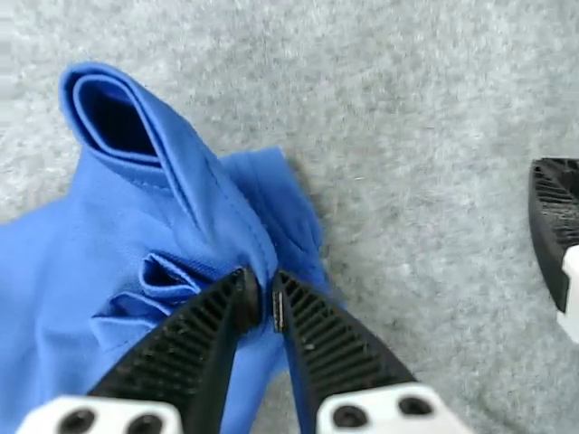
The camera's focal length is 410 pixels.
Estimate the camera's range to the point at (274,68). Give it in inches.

About 8.4 in.

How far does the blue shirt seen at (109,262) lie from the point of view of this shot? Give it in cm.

About 17.8 cm.

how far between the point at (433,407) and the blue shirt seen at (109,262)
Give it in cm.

About 14.6 cm.

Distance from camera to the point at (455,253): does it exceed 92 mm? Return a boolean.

True

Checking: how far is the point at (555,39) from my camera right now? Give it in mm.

About 226 mm.

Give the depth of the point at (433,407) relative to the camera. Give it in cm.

About 7.4 cm.

